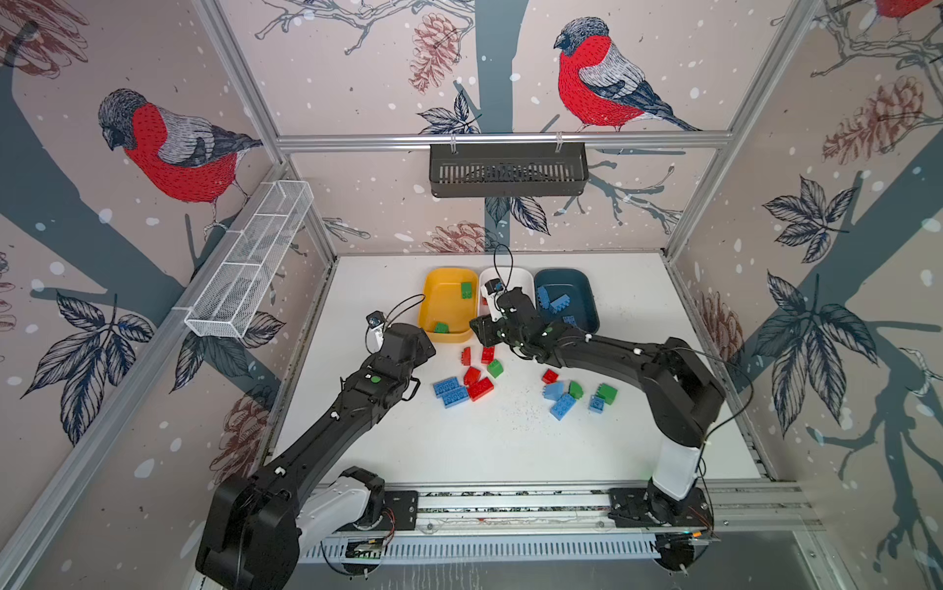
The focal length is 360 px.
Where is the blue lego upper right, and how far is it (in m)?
(544, 297), 1.072 m
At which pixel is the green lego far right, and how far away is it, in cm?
(603, 390), 89.5 cm
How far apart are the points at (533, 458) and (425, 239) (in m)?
0.760
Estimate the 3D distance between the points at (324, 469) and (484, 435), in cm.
44.4
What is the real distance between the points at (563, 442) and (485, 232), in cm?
69.1
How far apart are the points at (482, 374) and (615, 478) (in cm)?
38.6
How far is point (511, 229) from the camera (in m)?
1.218
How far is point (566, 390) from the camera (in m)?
0.925
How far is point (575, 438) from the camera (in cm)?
84.3
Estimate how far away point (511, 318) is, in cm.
70.4
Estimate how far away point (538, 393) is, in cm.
91.1
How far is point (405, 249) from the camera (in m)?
1.260
